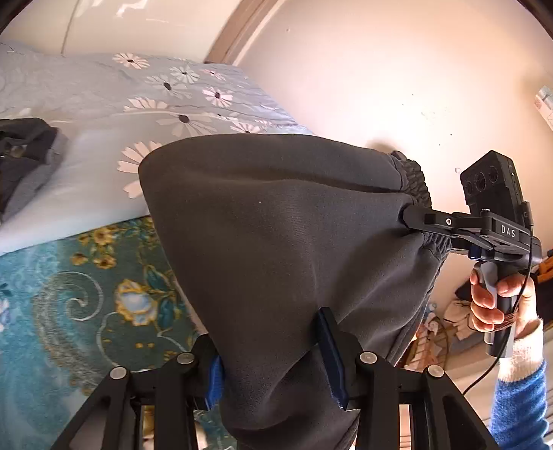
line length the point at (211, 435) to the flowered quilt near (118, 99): 92 centimetres.
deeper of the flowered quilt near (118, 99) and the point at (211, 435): The flowered quilt near (118, 99).
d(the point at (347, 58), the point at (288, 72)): 75 centimetres.
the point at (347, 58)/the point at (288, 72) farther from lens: The point at (288, 72).
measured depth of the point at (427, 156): 148 centimetres.
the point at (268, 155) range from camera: 15 centimetres.
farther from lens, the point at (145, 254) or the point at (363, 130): The point at (363, 130).
